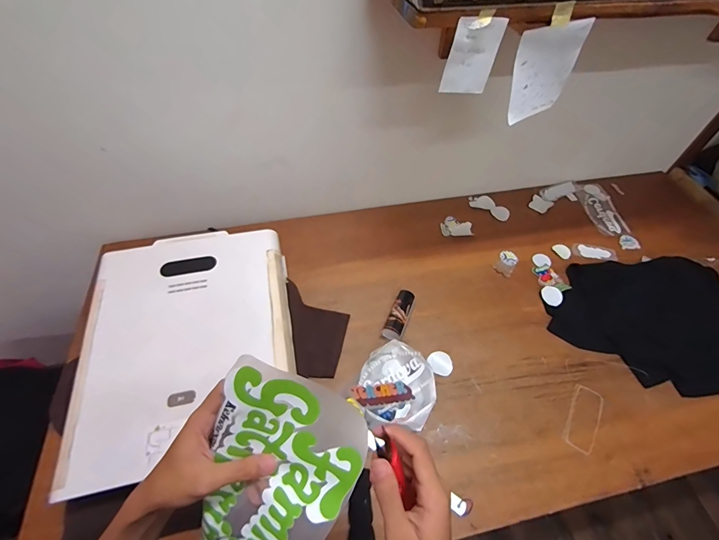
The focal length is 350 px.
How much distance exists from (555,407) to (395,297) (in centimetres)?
46.2

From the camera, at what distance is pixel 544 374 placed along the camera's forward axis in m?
0.860

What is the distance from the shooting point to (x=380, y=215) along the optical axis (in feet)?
3.823

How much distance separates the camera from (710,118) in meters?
1.179

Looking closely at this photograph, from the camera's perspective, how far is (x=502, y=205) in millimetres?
1210

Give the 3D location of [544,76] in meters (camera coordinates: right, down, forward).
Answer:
(0.314, -0.329, 0.592)

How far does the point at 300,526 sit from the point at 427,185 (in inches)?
41.01

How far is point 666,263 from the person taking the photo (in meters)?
1.035

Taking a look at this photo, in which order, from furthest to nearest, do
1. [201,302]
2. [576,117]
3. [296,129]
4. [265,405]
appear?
[576,117], [296,129], [201,302], [265,405]

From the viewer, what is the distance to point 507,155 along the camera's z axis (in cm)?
114.4

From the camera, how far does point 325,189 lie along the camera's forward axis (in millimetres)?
1132

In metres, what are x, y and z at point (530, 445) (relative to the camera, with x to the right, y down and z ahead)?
(0.381, 0.390, 0.775)

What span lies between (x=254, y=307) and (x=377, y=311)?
0.348 m

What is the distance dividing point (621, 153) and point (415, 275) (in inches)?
35.57

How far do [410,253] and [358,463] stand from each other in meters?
0.814

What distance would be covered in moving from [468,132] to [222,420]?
1040 millimetres

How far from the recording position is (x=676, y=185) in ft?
4.273

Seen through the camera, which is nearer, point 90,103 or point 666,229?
point 90,103

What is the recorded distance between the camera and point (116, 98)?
82.7 centimetres

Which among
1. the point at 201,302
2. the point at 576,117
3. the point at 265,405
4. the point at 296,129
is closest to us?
the point at 265,405

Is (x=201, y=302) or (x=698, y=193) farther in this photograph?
(x=698, y=193)

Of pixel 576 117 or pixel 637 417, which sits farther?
pixel 576 117

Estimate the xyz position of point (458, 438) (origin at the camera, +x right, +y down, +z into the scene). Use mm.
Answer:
(221, 375, 776)
